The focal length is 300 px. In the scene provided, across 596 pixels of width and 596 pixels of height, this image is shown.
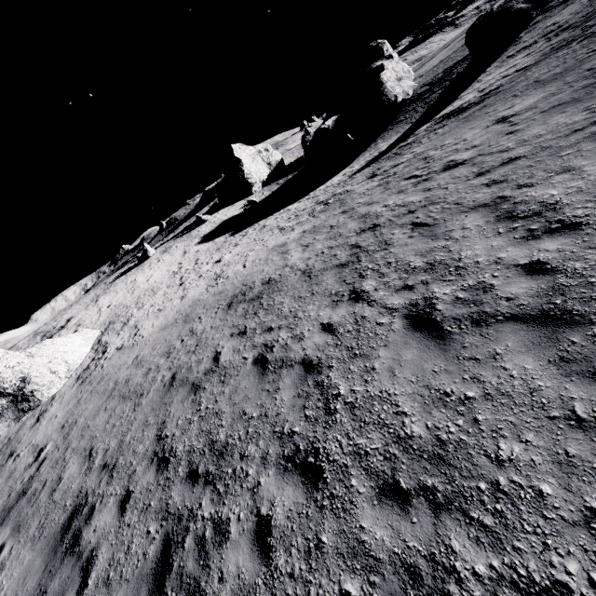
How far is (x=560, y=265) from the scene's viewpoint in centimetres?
460

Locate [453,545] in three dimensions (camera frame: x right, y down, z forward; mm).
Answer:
(1536, 2449, 2951)

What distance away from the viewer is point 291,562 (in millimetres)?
3699

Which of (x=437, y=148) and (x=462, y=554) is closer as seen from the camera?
(x=462, y=554)

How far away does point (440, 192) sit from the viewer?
372 inches

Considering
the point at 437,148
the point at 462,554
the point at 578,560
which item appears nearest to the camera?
the point at 578,560

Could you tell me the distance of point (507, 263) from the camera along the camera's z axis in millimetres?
5328

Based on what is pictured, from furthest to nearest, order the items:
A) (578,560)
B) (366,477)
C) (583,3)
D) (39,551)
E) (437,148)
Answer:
(583,3) → (437,148) → (39,551) → (366,477) → (578,560)

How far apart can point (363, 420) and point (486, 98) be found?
1953 cm

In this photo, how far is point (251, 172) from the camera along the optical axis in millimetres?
45969

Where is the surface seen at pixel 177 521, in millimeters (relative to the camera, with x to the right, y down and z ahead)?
(-2128, 3935, 5258)

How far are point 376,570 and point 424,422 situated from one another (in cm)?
173

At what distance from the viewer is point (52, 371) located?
16.0m

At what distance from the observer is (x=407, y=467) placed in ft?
12.3

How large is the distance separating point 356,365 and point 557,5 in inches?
1353

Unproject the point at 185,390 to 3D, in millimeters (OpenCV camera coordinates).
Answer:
(-3318, 2740, 8812)

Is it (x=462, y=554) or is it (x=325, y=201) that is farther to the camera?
(x=325, y=201)

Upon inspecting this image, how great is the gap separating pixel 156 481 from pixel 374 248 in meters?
8.12

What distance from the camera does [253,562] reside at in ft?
13.0

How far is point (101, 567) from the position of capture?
5.42 meters

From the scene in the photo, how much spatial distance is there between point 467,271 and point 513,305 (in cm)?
138

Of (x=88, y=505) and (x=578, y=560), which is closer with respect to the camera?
(x=578, y=560)

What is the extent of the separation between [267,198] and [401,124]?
62.6 ft
